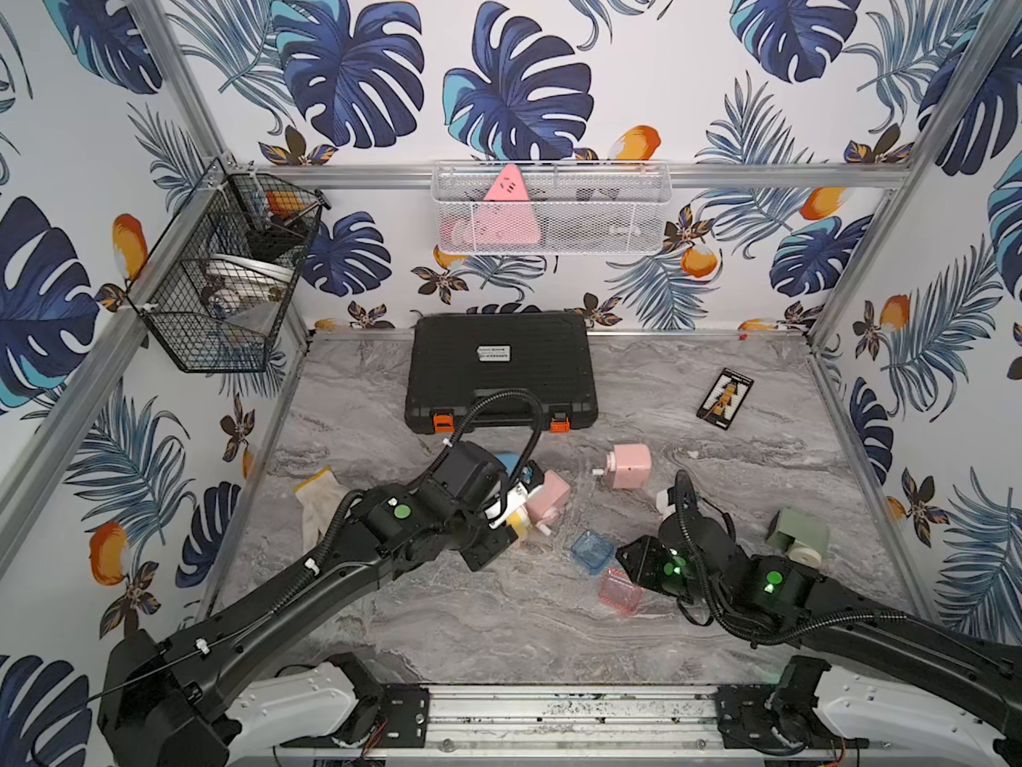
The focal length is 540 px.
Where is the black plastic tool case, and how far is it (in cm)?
(536, 366), 107.8 cm
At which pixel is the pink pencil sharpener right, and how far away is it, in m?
(630, 466), 0.938 m
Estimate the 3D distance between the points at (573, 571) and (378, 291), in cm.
72.9
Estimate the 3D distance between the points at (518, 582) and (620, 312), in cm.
65.5
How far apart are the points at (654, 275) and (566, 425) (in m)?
0.388
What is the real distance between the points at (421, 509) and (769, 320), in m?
1.033
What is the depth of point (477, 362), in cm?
109.5
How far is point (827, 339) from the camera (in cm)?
124.2
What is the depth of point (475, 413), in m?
0.588
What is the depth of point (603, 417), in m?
1.099
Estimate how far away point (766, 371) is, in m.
1.180
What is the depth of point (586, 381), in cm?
108.2
